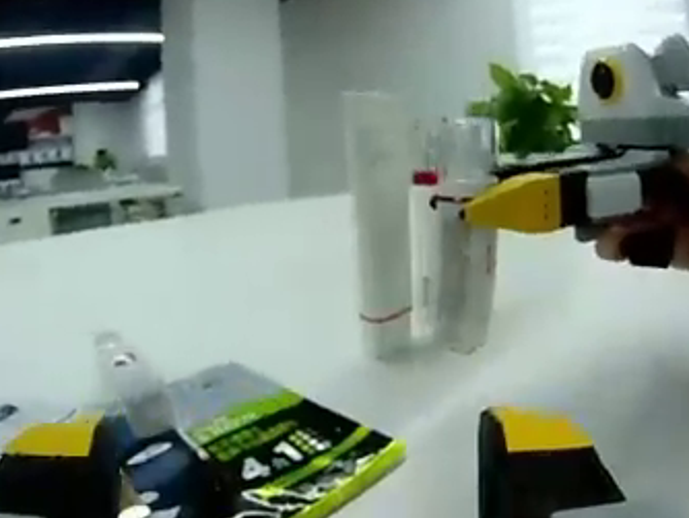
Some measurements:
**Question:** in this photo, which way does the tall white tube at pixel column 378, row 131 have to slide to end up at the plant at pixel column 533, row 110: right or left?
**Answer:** right

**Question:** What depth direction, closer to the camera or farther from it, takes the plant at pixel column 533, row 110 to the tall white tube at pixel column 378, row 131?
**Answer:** closer

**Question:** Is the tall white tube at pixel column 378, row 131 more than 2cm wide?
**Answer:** yes

